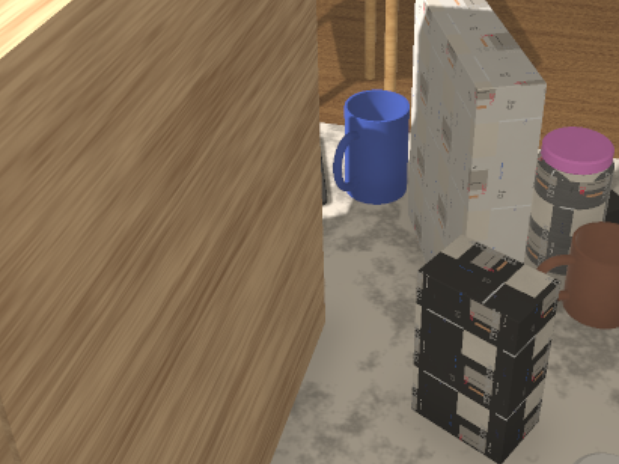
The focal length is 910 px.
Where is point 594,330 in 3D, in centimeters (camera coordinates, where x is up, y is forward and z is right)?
(-9.3, 87.3, 27.0)

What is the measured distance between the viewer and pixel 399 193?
1045 mm

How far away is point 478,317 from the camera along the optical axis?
26.98 inches

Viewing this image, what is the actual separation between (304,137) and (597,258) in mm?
358

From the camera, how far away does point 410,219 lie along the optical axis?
1.01 m

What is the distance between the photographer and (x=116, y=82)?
0.39 m

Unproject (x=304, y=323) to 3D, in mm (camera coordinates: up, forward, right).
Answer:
(-80, 809, -4)

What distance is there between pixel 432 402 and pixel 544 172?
0.837 feet

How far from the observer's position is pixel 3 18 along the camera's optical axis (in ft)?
1.09

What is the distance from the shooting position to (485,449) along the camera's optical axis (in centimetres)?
75.8

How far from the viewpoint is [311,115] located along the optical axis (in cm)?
72.2

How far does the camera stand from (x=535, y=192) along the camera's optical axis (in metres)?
0.90
